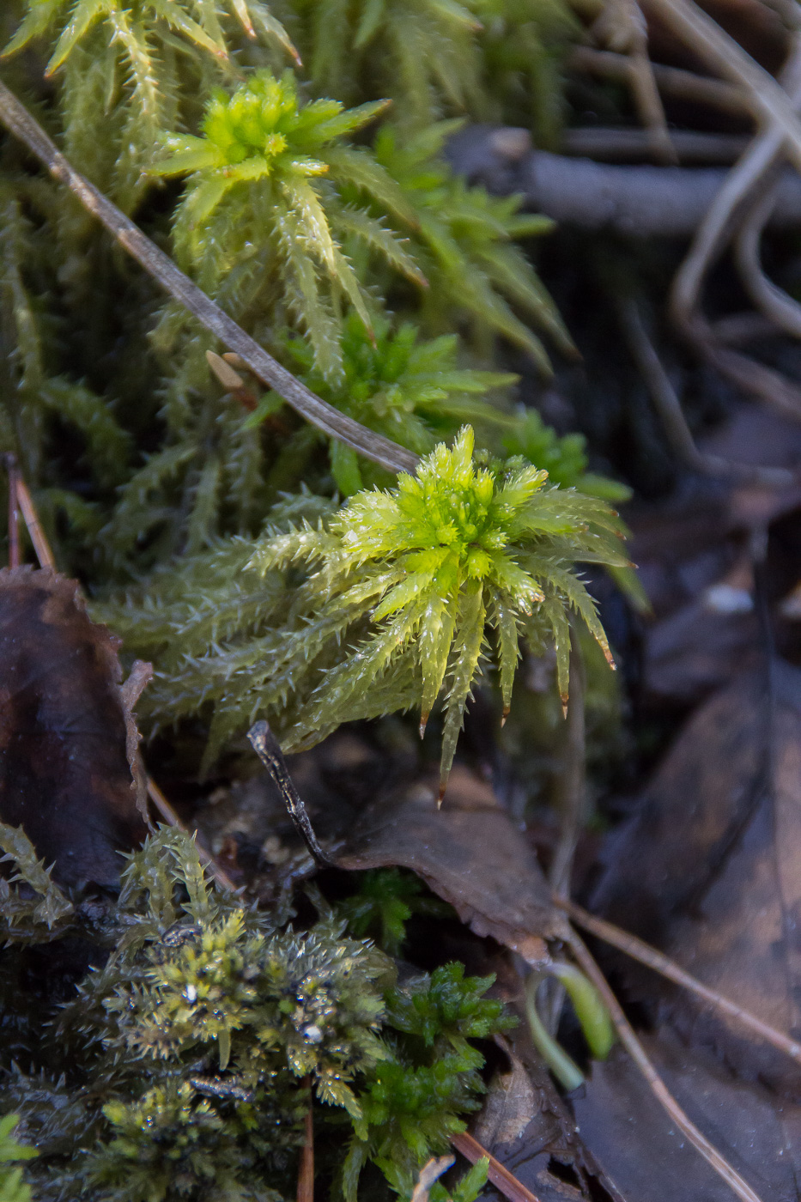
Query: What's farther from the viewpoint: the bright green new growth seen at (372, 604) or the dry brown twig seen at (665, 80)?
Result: dry brown twig
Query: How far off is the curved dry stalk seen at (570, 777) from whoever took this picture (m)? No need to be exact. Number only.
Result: 0.09
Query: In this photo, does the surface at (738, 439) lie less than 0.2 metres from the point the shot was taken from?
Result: yes
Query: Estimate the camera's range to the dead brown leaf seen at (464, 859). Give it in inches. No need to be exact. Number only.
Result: 3
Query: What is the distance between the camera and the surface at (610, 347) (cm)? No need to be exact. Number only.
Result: 11
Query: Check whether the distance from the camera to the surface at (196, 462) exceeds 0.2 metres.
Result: no
